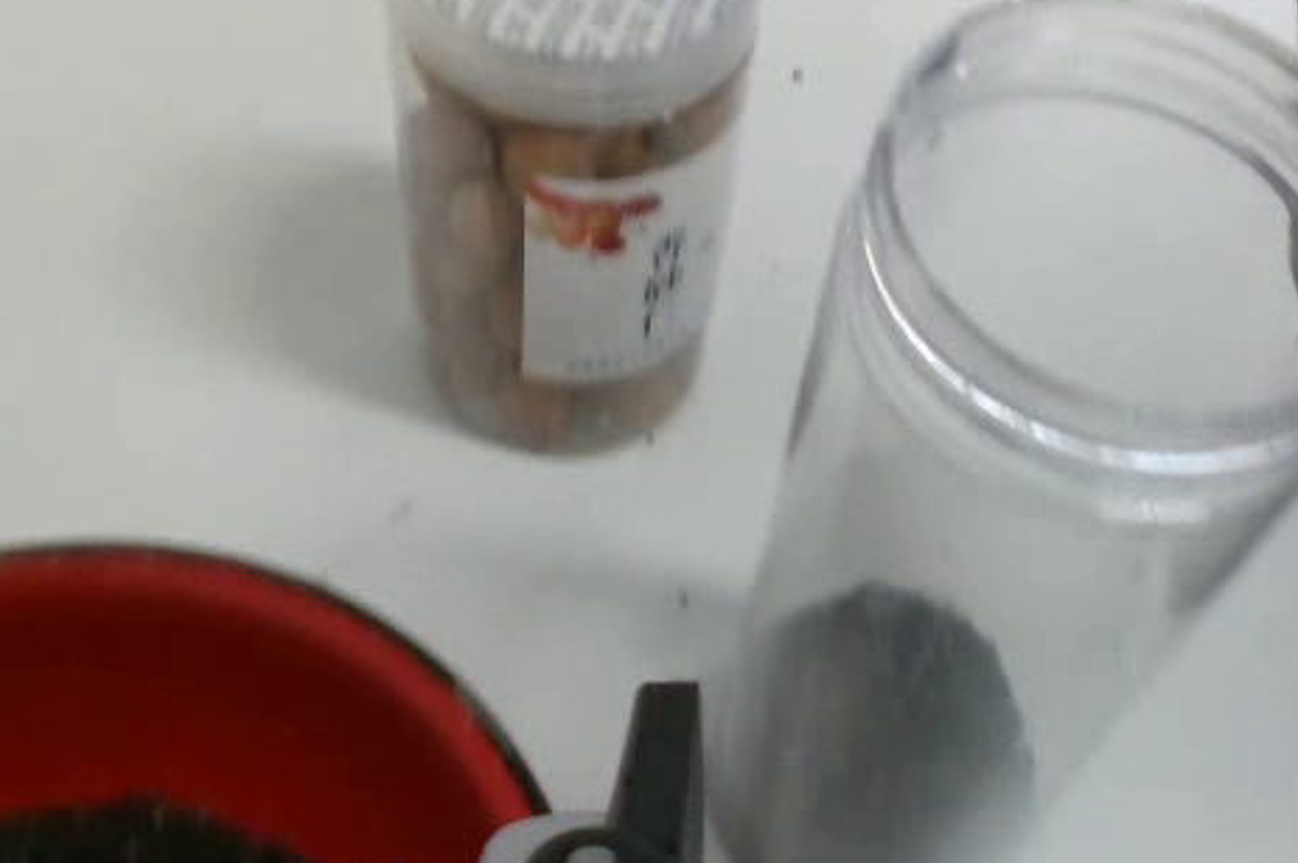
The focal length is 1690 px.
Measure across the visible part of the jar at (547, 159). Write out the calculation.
Actual size ≈ 6.0 cm
Opposite edges: (402, 159), (733, 159)
Size in the image = 733 - 402 = 331 px
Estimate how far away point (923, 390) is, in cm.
18.8
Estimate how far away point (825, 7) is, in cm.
44.5
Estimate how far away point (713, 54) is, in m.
0.278
